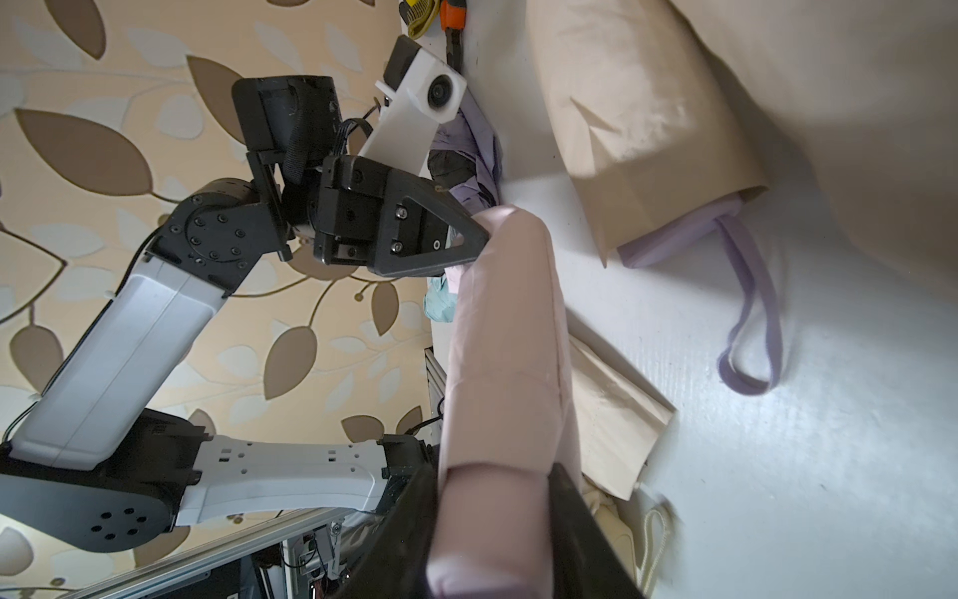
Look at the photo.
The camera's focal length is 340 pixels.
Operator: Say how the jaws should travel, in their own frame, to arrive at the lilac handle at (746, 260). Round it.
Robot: 10 cm right / 4 cm up / 6 cm forward
